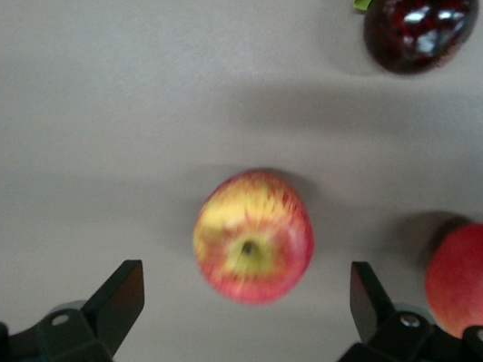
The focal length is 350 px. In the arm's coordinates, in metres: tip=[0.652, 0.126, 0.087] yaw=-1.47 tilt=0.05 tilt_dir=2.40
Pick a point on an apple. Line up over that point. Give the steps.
Apple: pixel (252, 230)
Where the gripper would land: (252, 251)
Gap right in the image ≈ 0.000 m
Gap up in the image ≈ 0.013 m
Image right, in the arm's axes = (cos(yaw), sin(yaw)) = (cos(-1.47), sin(-1.47)) = (0.101, -0.995)
Image up, in the arm's axes = (-sin(yaw), cos(yaw)) = (0.995, 0.101)
Move = gap right * image right + gap up * image up = 0.000 * (0.101, -0.995) + 0.013 * (0.995, 0.101) = (0.013, 0.001) m
Goal = tip + move = (0.652, 0.126) + (0.013, 0.001) = (0.665, 0.127) m
Length of the move = sqrt(0.013^2 + 0.001^2) = 0.013 m
Lined up already (within 0.02 m)? 0.013 < 0.02, so yes
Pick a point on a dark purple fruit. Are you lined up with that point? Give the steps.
Dark purple fruit: pixel (420, 17)
Where the gripper would land: (252, 251)
Gap right in the image ≈ 0.091 m
Gap up in the image ≈ 0.125 m
Image right, in the arm's axes = (cos(yaw), sin(yaw)) = (cos(-1.47), sin(-1.47)) = (0.101, -0.995)
Image up, in the arm's axes = (-sin(yaw), cos(yaw)) = (0.995, 0.101)
Move = gap right * image right + gap up * image up = 0.091 * (0.101, -0.995) + 0.125 * (0.995, 0.101) = (0.134, -0.078) m
Goal = tip + move = (0.652, 0.126) + (0.134, -0.078) = (0.786, 0.048) m
Length of the move = sqrt(0.134^2 + (-0.078)^2) = 0.155 m
Lined up (within 0.02 m)? 0.155 >= 0.02, so no
